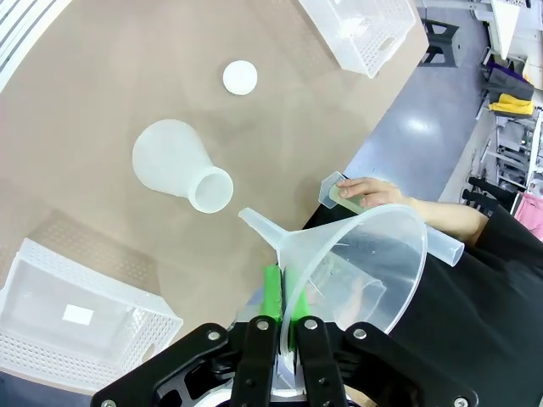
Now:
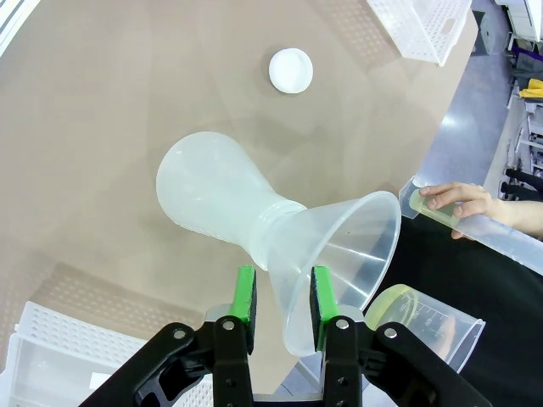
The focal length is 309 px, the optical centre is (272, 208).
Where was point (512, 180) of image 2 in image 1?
[475, 188]
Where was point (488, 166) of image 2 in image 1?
[450, 173]
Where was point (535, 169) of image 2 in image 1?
[501, 180]
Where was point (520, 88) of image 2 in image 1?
[490, 101]
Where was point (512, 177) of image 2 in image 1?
[475, 186]
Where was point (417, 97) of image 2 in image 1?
[353, 103]
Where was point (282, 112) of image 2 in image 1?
[231, 109]
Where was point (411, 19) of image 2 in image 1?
[345, 39]
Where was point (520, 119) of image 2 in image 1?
[488, 131]
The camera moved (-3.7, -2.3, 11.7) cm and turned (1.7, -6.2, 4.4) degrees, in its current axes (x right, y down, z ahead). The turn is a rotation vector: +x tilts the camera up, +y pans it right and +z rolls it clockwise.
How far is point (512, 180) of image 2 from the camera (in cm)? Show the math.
In image 1: (475, 188)
Lens distortion: too large to triangulate
Depth ≈ 356.2 cm
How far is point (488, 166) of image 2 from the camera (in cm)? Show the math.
In image 1: (450, 173)
Lens distortion: too large to triangulate
Depth ≈ 299.5 cm
